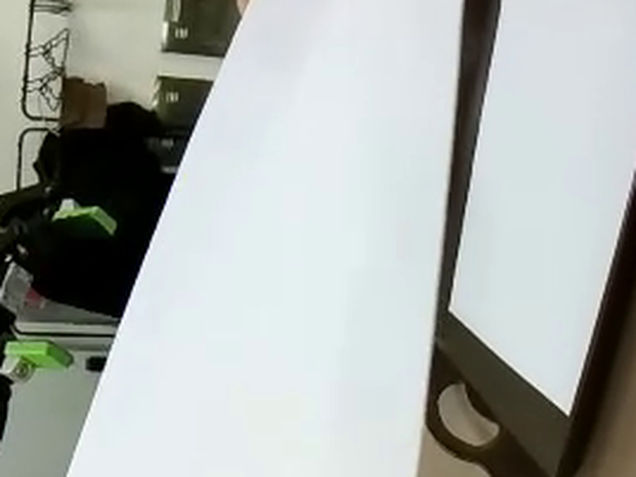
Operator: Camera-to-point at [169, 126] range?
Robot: About 400.3 centimetres.
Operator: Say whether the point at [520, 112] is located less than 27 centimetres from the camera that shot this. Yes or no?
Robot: No.
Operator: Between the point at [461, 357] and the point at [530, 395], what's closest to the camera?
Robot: The point at [530, 395].
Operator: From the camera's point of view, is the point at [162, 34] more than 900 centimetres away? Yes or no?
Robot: No.
